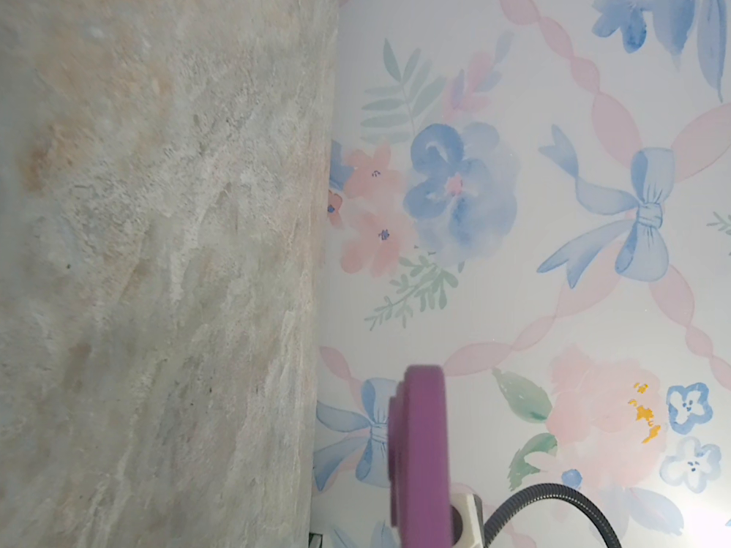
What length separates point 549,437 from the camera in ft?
1.935

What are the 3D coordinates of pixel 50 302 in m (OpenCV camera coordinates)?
(-0.098, 0.010, 0.168)

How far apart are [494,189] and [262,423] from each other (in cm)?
36.5

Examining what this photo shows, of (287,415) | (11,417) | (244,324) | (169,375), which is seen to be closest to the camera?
(11,417)

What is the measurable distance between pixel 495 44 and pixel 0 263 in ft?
1.764

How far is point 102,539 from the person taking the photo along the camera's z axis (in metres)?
0.198

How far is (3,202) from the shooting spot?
150 millimetres

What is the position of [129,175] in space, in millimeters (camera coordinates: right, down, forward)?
(-88, -33, 204)

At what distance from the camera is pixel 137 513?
22.1 cm

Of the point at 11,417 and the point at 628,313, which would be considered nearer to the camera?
the point at 11,417

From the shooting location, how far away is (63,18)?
0.168 m

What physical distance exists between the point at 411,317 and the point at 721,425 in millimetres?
409

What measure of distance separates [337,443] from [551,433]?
0.278 metres

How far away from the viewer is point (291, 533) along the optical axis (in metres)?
0.492

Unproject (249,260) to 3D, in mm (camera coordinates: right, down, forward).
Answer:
(-73, -6, 329)

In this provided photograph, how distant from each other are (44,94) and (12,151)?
2.1 cm

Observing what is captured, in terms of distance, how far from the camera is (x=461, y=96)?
22.63 inches

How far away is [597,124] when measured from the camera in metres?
0.553

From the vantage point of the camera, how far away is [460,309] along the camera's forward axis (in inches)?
23.47

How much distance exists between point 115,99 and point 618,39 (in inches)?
21.28

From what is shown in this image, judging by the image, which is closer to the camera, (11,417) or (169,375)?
(11,417)

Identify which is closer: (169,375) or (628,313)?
(169,375)

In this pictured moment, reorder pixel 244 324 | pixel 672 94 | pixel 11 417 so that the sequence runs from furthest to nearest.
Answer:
pixel 672 94
pixel 244 324
pixel 11 417
